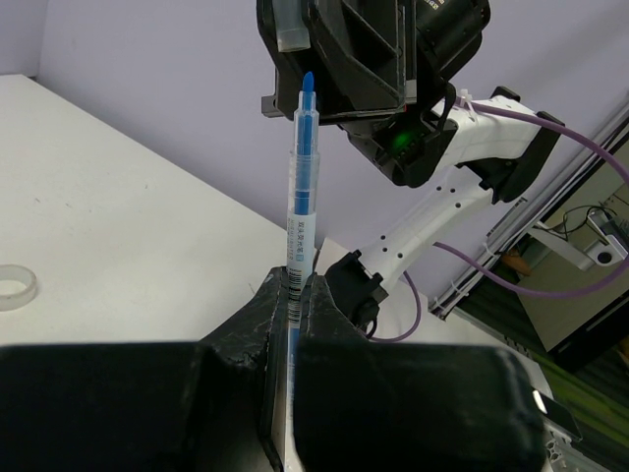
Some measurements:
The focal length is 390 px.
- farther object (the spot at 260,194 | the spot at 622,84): spot at 260,194
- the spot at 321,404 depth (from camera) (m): 0.031
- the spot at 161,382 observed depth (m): 0.032
